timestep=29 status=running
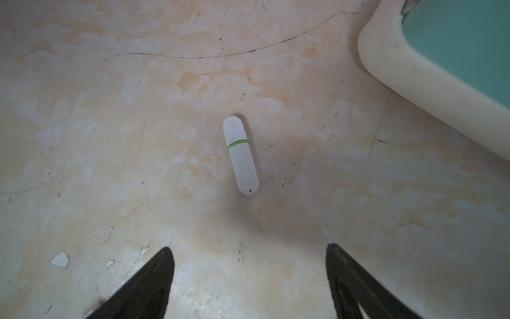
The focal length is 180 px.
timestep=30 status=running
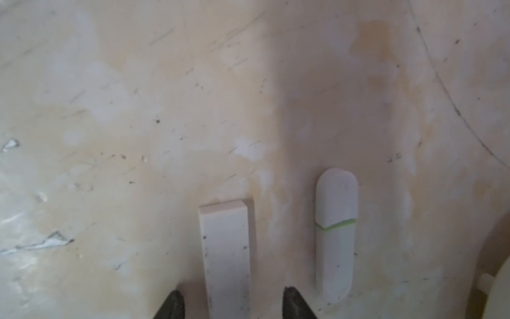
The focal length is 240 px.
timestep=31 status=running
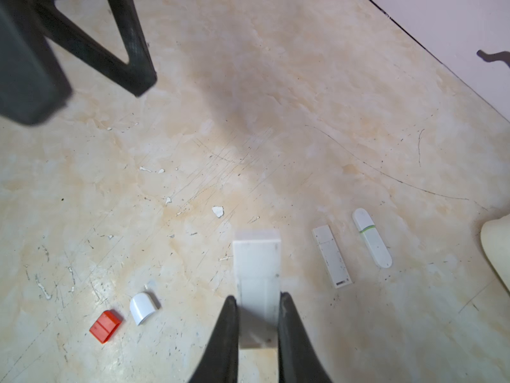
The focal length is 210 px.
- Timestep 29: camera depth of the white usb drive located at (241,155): 144 mm
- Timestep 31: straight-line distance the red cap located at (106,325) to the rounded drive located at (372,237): 261 mm
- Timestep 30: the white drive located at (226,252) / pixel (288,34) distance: 78 mm
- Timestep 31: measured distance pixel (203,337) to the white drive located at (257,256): 148 mm
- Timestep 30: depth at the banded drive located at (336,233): 108 mm
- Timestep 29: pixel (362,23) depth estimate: 165 mm
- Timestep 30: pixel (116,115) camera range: 72 mm
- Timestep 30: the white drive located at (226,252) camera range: 91 mm
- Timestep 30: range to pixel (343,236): 109 mm
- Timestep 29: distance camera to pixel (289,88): 157 mm
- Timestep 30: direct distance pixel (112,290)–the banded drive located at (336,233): 92 mm
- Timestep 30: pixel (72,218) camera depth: 72 mm
